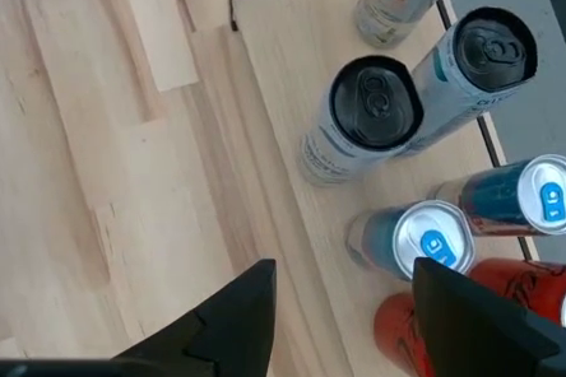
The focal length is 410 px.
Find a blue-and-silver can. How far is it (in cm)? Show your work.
Pixel: (522, 199)
Opposite edges: (503, 165), (522, 234)
Apparent size = √((522 - 503)² + (234 - 165)²) = 72 px
Actual size ≈ 4.9 cm
Depth = focal length × actual size / apparent size = 410 × 4.9 / 72 = 27.9 cm
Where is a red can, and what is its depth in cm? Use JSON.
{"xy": [399, 340], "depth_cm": 30.6}
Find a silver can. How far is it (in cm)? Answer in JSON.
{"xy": [399, 233], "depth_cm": 25.0}
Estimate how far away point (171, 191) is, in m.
0.401
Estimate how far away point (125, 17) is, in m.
0.409
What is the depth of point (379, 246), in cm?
27.2
